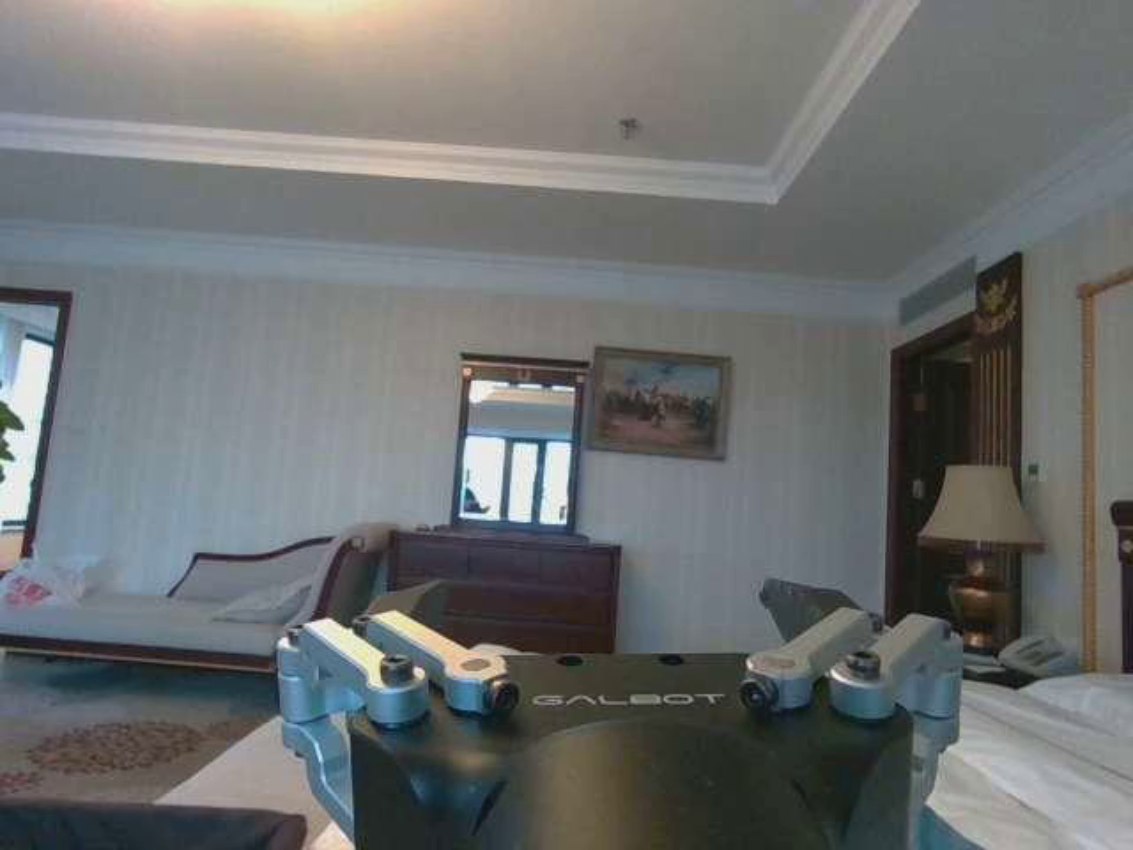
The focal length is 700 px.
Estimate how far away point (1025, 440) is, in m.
2.816
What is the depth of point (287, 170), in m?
3.168
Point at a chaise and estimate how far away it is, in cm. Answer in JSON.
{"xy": [195, 602], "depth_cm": 362.6}
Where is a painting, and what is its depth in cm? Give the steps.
Location: (659, 402)
Endpoints: (588, 397), (727, 409)
Apparent size = sqrt((727 - 588)^2 + (409 - 397)^2) = 140 px
Actual size ≈ 80.7 cm
Depth = focal length * actual size / apparent size = 700 * 80.7 / 140 = 403.5 cm
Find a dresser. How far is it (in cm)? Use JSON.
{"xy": [503, 590], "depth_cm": 342.1}
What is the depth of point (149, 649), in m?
3.119
